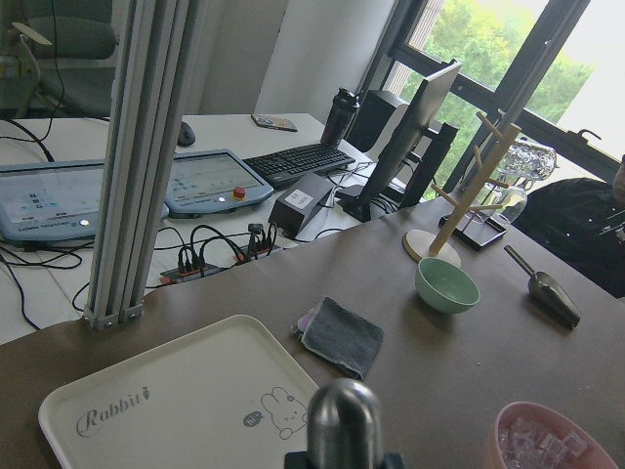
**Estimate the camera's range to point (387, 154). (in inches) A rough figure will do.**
The camera is 40 in from point (387, 154).

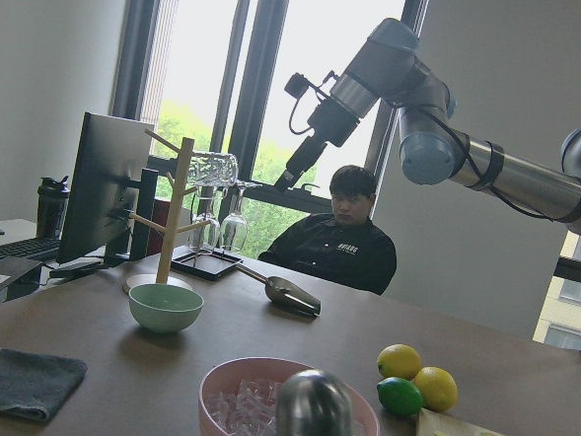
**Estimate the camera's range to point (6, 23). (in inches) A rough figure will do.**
The camera is 81 in from point (6, 23).

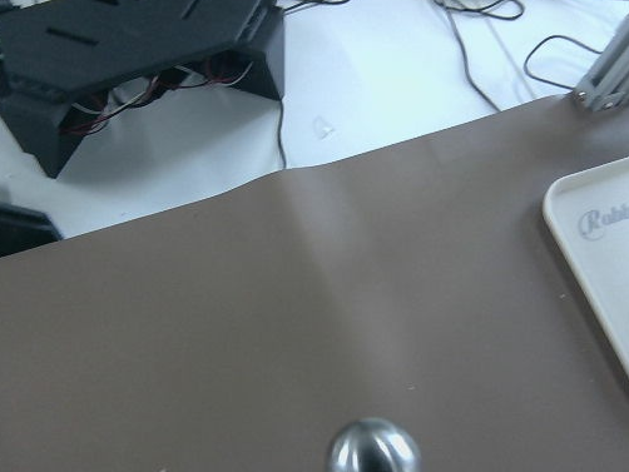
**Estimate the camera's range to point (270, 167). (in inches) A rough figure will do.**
The camera is 26 in from point (270, 167).

